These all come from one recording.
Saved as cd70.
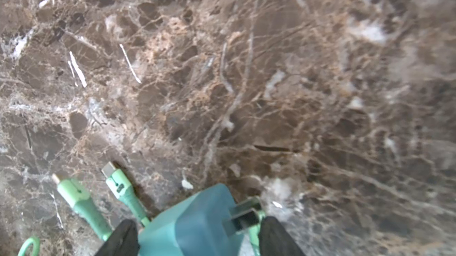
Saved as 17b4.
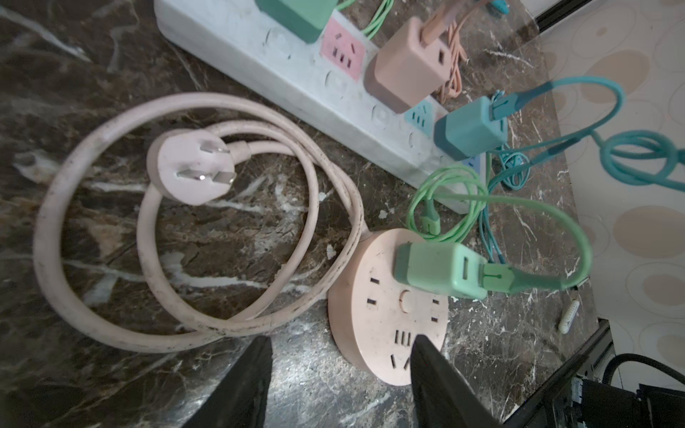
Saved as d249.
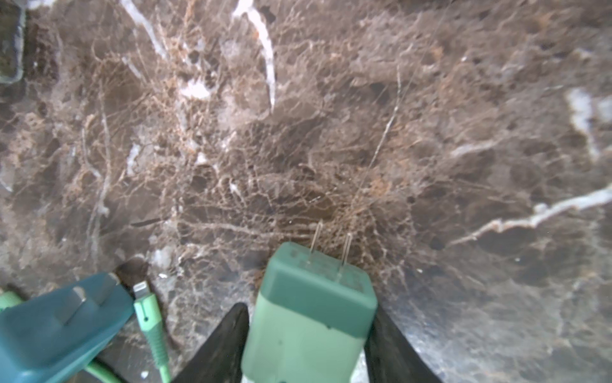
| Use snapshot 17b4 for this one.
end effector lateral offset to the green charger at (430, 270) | right: 2.2 inches |
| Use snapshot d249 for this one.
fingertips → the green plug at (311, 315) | 0.9 inches |
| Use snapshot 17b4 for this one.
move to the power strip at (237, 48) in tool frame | left: 2.1 inches, up: 4.1 inches and forward: 3.8 inches |
